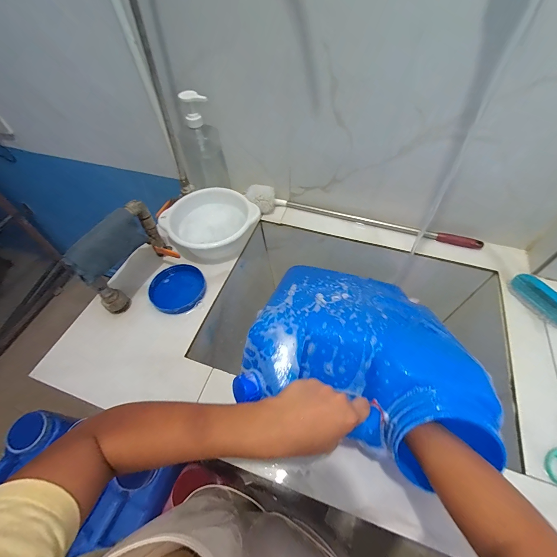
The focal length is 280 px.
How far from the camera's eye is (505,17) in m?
0.412

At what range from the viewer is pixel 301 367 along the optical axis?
1.258ft

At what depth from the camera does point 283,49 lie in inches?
21.04

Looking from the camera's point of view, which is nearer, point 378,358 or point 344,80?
point 378,358

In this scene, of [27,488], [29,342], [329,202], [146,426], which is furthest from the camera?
[29,342]

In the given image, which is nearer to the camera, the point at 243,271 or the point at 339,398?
the point at 339,398

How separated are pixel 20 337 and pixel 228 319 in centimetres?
149.1

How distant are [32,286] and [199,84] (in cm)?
155.8

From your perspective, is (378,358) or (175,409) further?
(378,358)

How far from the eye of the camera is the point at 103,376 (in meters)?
0.537

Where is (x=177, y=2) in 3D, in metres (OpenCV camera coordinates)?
(-0.190, -0.521, 0.525)

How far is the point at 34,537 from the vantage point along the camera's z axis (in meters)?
0.198

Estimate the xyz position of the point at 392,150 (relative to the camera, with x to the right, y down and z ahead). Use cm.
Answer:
(23.9, -26.8, 58.4)

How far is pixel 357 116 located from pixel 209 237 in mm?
414

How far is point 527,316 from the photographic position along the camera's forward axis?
0.566 metres

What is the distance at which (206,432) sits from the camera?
0.288 metres

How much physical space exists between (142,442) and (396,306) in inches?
16.54

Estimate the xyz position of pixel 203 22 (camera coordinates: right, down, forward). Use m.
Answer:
(-0.144, -0.489, 0.532)

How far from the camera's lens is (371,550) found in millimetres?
973

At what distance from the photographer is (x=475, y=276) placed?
0.675 metres

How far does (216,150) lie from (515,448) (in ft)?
2.713

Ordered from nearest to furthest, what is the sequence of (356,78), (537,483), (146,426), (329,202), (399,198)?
(146,426)
(537,483)
(356,78)
(399,198)
(329,202)

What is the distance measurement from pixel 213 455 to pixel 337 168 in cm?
62.4
